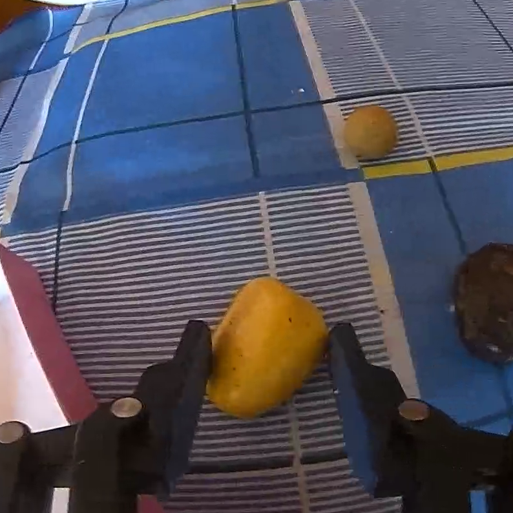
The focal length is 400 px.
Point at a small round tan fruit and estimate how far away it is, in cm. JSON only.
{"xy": [371, 131], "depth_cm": 15.8}
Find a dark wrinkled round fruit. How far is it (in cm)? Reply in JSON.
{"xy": [507, 302], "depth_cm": 11.2}
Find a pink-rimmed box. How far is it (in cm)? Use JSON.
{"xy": [26, 296], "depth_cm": 13.0}
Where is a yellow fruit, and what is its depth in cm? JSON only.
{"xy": [266, 347], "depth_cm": 10.9}
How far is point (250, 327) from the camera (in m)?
0.112
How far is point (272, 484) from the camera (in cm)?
11.1
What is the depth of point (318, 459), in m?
0.114
